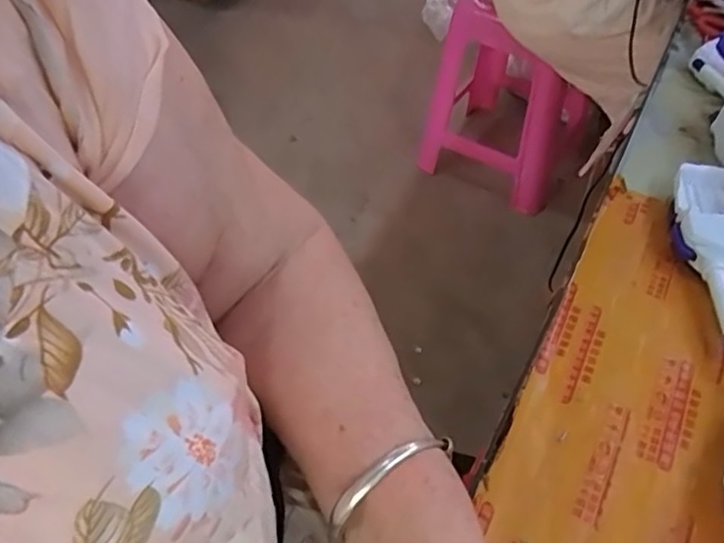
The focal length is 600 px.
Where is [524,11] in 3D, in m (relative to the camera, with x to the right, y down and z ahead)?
(0.301, -0.479, 1.093)

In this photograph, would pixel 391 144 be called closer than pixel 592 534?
No

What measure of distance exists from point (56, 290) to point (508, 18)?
1169mm

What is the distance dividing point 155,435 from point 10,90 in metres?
0.109

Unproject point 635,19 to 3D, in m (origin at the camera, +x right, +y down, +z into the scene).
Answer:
(0.471, -0.433, 1.004)

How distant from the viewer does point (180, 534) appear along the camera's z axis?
0.665ft

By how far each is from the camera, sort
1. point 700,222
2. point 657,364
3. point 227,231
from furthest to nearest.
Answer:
1. point 700,222
2. point 657,364
3. point 227,231

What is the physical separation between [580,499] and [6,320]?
0.281 metres

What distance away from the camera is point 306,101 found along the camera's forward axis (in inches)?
72.76

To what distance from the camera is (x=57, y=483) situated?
0.169 meters

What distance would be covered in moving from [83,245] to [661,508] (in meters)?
0.304

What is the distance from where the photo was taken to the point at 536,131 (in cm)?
140.8

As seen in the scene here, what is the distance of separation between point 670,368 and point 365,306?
0.204 metres

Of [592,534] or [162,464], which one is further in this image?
[592,534]

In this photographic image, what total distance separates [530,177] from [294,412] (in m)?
1.385

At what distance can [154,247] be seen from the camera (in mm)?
232

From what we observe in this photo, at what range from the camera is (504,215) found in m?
1.466

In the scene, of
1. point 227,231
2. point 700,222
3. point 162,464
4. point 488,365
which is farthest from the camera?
point 488,365

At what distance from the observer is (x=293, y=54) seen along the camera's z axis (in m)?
1.862

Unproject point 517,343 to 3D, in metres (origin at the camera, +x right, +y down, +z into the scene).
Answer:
(0.324, 0.150, 1.230)

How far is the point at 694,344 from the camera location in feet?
1.249

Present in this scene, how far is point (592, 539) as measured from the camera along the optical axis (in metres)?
0.304

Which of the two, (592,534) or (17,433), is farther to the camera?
(592,534)
